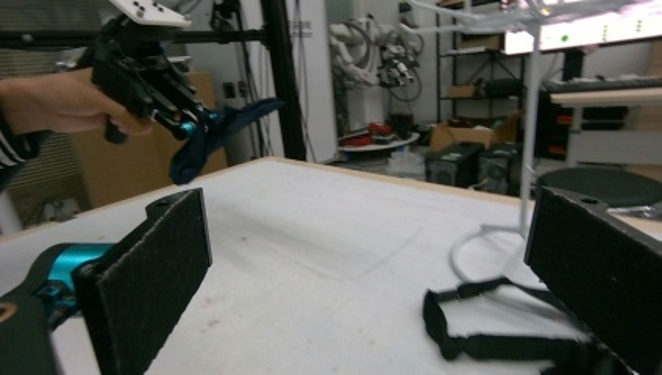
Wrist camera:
Depth reading at pixel (x=100, y=317)? Answer in a sentence.
The range from the camera to pixel (x=100, y=317) is 2 inches.

How far does pixel (x=342, y=183) sit from pixel (x=464, y=255)? Answer in a sentence.
As the crow flies, pixel (x=464, y=255) to pixel (x=342, y=183) is 11 inches.

What's the depth to pixel (x=359, y=58)? Answer in a sentence.
The estimated depth of pixel (x=359, y=58) from the camera is 119 inches.

Give the depth of pixel (x=300, y=288) relative to the camera. Answer in a sentence.
The scene depth at pixel (x=300, y=288) is 12 inches.

Let me know whether pixel (x=409, y=16) is farther from the camera than 100 inches.
yes

